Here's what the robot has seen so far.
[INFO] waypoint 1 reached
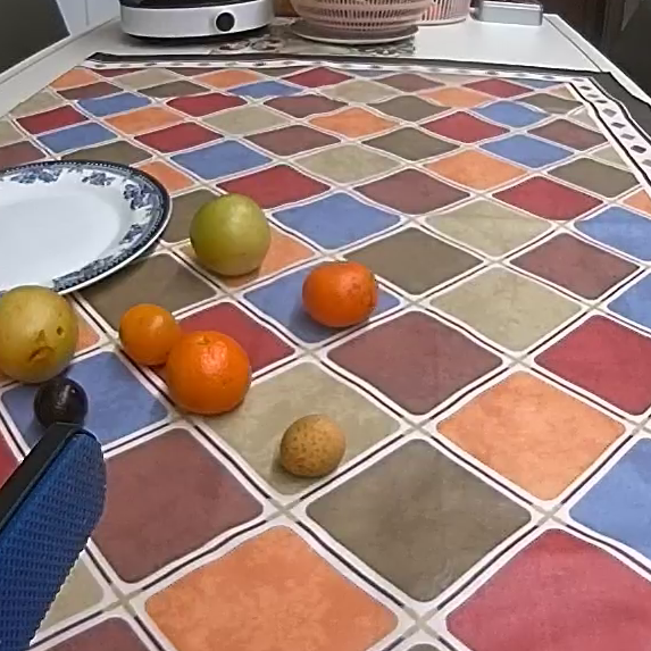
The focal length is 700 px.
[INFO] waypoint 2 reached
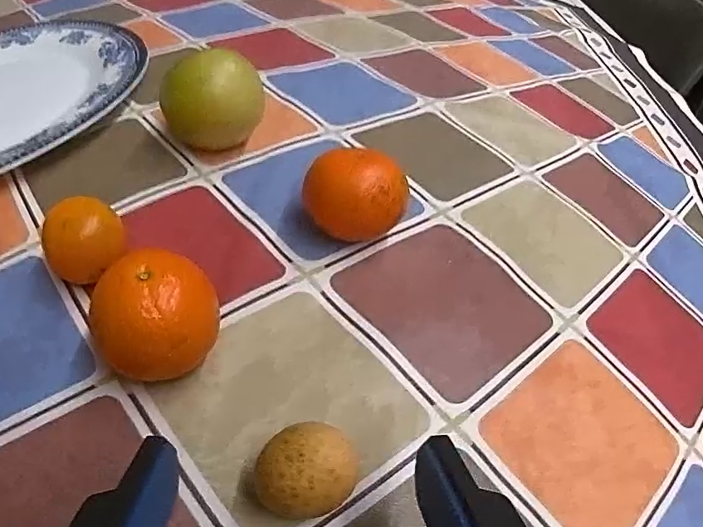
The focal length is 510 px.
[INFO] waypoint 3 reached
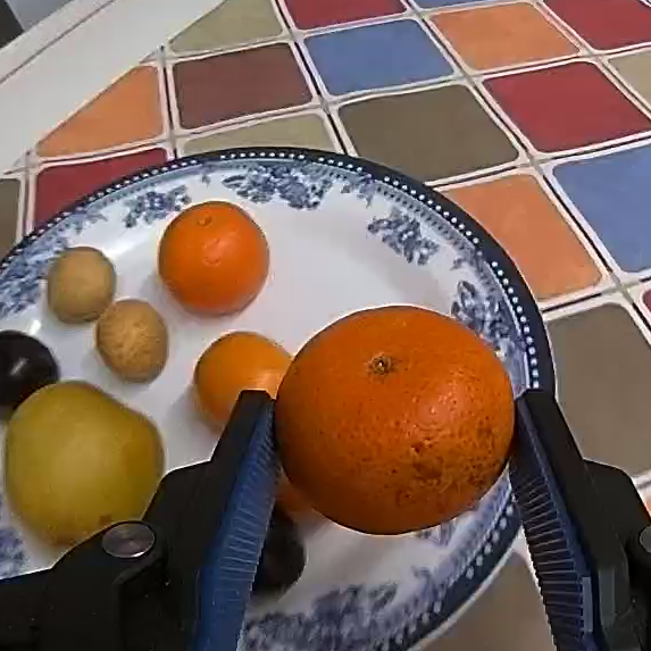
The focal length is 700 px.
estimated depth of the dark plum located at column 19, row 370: 206 mm
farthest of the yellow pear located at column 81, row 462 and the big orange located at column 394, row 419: the yellow pear
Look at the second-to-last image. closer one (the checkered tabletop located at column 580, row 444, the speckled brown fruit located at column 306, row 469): the speckled brown fruit
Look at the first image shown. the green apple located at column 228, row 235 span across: 49 mm
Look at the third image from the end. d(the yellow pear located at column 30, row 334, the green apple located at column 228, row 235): 135 mm
